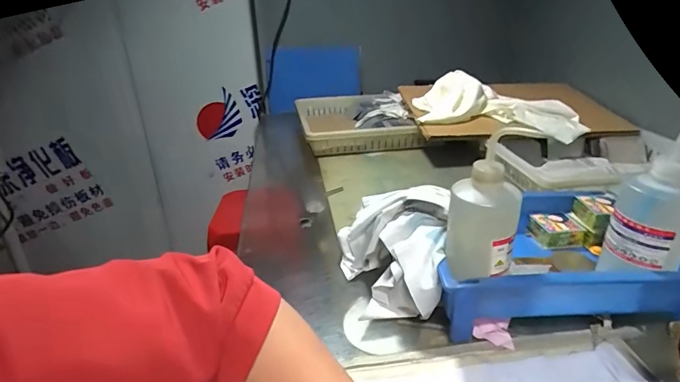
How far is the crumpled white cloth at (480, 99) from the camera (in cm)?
93.2
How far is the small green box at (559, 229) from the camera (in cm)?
57.2
